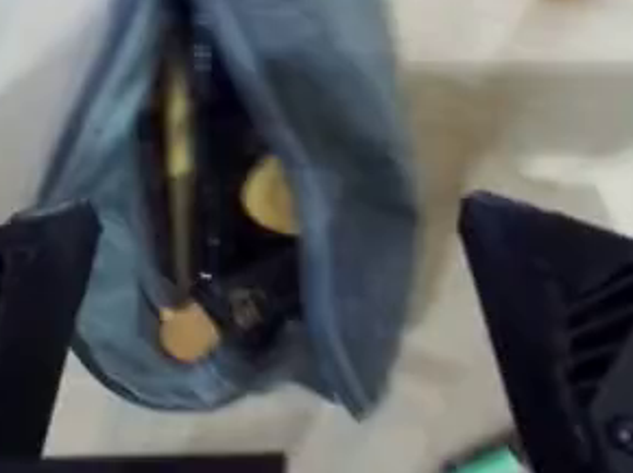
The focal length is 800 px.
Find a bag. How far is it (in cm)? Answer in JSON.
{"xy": [247, 295], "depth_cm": 30.2}
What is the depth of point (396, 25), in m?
0.313
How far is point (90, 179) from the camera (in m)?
0.259
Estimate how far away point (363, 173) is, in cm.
25.5
